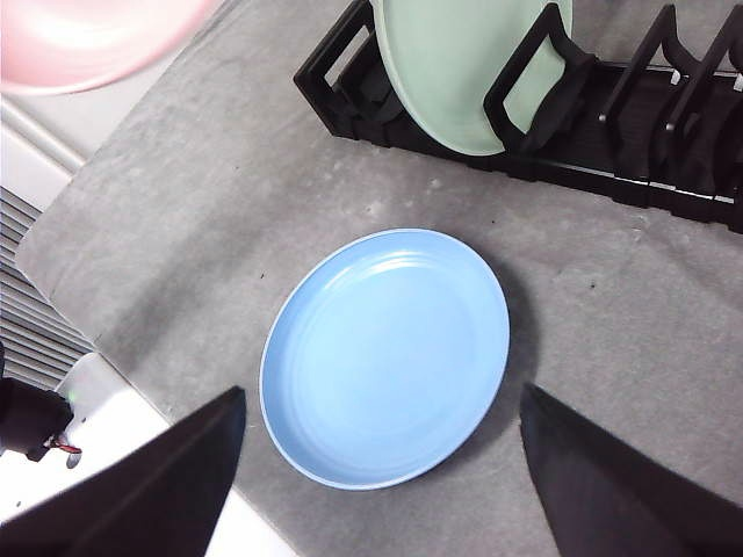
Does the green plate at (464, 70) lie on the left-hand or right-hand side of the gripper? -> Should be right.
What is the lateral distance, with direction, from the gripper tips to the blue plate at (386, 354)? -> 0.4 cm to the right, roughly.
What's the camera's distance to the blue plate at (386, 354)? -> About 39.2 cm from the camera.
